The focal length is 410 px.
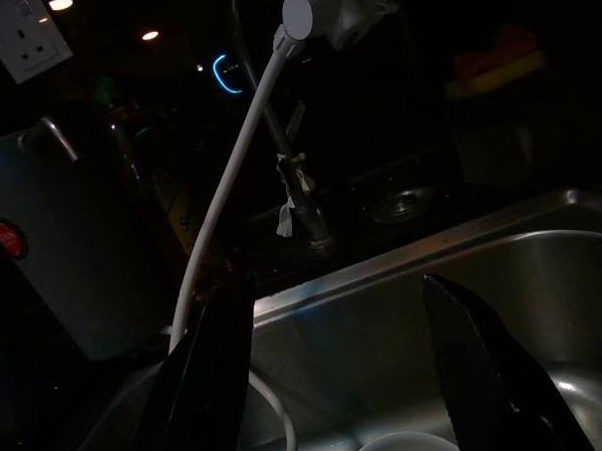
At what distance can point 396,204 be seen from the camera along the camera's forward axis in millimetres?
475

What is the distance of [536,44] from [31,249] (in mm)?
520

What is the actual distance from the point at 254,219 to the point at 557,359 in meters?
0.374

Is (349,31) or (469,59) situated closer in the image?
(349,31)

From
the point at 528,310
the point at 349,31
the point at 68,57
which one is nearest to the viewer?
the point at 349,31

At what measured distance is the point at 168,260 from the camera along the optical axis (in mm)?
460

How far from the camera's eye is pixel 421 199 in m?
0.464

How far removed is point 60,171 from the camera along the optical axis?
379mm

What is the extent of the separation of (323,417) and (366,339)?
0.340ft

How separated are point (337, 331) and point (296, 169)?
0.569ft

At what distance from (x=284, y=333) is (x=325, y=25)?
0.974 feet

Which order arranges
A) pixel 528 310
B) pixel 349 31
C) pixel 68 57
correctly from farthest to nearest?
pixel 68 57
pixel 528 310
pixel 349 31

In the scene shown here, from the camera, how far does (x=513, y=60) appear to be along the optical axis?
0.387 meters

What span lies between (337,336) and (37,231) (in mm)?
308

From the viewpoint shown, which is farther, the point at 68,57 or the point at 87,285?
the point at 68,57

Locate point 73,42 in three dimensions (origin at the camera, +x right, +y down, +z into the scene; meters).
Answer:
(-0.261, -0.210, 0.465)

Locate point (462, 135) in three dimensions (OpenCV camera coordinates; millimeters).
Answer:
(178, -98, 439)

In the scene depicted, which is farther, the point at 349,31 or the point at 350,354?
the point at 350,354

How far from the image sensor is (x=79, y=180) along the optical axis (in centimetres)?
39.1

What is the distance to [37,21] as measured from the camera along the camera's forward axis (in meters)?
0.455

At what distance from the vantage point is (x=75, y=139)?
30.0 centimetres

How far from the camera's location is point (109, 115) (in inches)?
17.03

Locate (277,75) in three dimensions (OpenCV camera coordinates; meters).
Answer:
(-0.018, -0.114, 0.306)
